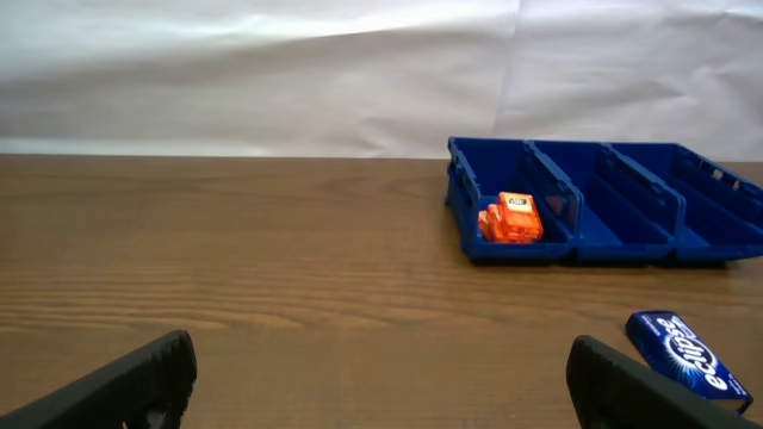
**Question:** Is the blue candy pack left or right of the robot hand?
**Answer:** Relative to the end effector, the blue candy pack falls on the right.

**Question:** how far in front of the tool tip is the blue tray at (639, 203), along the approach
**Answer:** To be level with the blue tray at (639, 203), the gripper must still advance 32.3 cm.

**Question:** How far in the gripper's pointing direction does the blue candy pack lie beyond the fingertips?
**Answer:** Looking down the gripper's axis, the fingertips are behind the blue candy pack by 14.3 cm.

